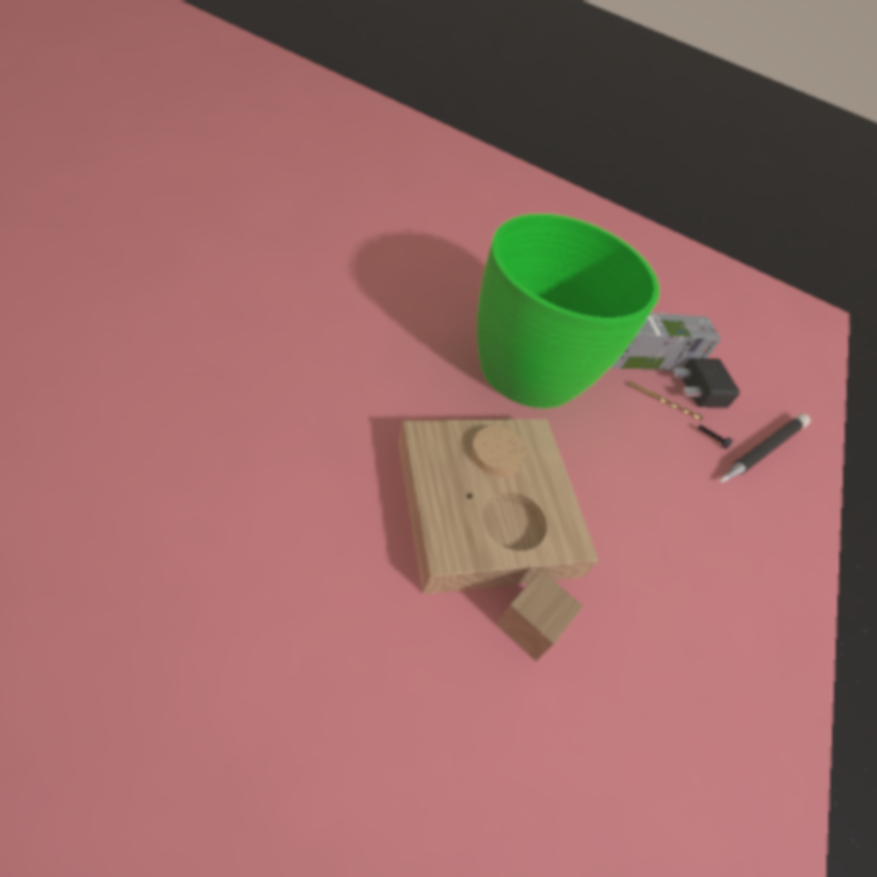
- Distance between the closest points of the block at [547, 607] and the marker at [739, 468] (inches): 7.1
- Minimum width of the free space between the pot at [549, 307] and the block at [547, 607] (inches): 5.5
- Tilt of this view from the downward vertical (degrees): 40
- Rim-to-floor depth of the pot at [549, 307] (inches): 3.8
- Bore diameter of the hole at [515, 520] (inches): 1.6
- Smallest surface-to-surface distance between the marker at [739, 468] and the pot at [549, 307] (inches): 4.7
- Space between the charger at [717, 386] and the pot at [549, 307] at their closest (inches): 3.0
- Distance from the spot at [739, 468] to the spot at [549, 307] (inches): 8.1
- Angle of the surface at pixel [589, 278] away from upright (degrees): 5
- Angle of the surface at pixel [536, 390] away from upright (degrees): 15
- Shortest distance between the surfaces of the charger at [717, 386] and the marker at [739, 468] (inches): 1.5
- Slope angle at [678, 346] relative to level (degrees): 89
